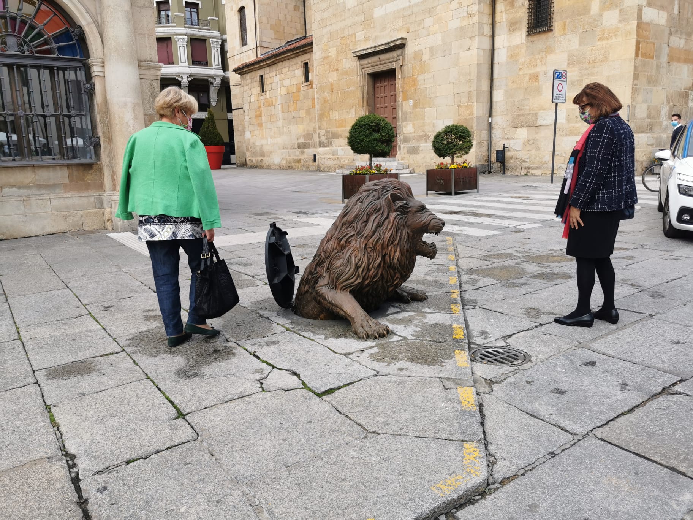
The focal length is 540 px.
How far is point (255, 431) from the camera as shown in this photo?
2.55 meters

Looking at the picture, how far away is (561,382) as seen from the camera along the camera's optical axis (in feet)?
10.1

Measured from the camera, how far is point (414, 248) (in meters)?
3.99

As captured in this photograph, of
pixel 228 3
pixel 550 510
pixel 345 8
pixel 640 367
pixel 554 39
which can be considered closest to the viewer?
pixel 550 510

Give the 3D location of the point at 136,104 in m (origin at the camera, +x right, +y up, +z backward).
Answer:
(-3.55, 2.62, -9.17)

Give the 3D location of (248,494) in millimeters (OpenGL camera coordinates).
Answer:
(-376, -898, -2078)

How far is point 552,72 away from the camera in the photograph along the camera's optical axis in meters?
16.1

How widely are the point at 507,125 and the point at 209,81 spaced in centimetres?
3221

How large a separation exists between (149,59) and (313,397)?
8636 mm

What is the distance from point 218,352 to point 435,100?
17.2m

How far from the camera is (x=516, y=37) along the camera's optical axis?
17141mm

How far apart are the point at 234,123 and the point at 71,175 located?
81.1ft

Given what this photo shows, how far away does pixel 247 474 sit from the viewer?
2.21m

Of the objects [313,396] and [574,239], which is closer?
[313,396]

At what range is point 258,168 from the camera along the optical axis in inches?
1212

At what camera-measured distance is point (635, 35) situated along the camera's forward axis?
14453 mm

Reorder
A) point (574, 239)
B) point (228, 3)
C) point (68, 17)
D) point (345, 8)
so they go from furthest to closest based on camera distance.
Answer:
point (228, 3), point (345, 8), point (68, 17), point (574, 239)

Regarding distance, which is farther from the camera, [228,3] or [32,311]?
[228,3]

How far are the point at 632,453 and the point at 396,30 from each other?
20123 mm

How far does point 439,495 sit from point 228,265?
4.73 metres

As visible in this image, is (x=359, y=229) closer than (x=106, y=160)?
Yes

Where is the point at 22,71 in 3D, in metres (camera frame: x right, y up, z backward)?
(-5.13, 2.99, -8.61)

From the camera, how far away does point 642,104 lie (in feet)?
49.7
